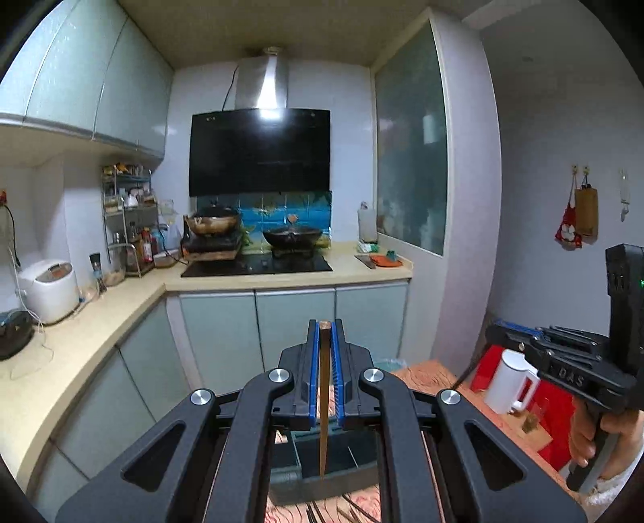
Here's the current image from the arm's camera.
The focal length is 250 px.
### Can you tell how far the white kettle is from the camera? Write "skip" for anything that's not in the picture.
0.583m.

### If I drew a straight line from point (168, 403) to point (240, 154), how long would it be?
1.346m.

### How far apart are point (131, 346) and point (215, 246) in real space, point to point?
0.618m.

